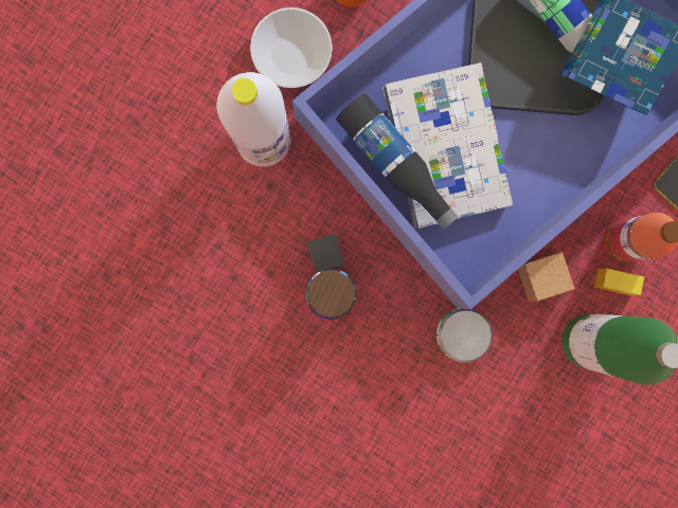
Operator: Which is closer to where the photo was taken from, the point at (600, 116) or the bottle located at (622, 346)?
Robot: the bottle located at (622, 346)
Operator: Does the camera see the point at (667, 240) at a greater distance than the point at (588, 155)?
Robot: nope
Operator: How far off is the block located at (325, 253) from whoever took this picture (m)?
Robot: 1.25 m
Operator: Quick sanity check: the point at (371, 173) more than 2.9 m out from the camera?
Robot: nope
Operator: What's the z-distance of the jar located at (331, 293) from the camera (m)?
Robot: 1.16 m
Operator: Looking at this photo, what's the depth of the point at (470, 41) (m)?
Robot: 1.29 m
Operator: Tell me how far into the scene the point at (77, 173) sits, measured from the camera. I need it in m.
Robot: 1.28 m
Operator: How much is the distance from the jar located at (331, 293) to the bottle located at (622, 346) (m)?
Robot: 0.40 m
